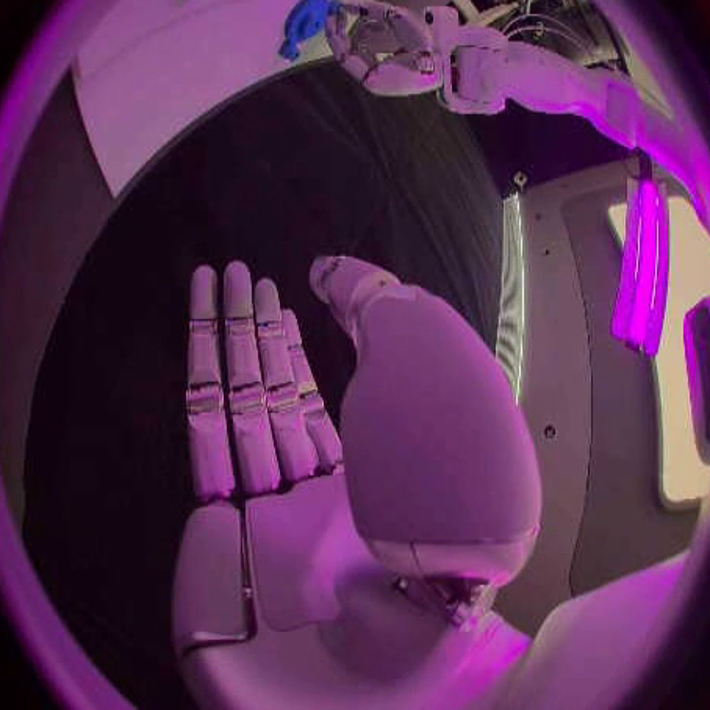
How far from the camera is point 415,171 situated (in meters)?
0.95

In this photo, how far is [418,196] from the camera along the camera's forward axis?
3.168ft

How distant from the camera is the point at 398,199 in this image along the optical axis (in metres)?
0.89

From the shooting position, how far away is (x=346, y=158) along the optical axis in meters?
0.72

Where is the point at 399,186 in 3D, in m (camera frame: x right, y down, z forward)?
(0.218, -0.650, 0.888)

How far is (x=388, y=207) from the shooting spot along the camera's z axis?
2.814ft

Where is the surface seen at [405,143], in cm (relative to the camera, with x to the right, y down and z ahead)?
(27.9, -91.6, 90.5)

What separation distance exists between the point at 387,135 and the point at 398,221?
0.39 meters

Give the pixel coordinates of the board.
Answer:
(186, 85)

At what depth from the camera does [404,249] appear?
0.92 metres

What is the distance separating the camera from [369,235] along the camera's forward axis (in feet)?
2.66

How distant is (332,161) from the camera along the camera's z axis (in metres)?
0.69
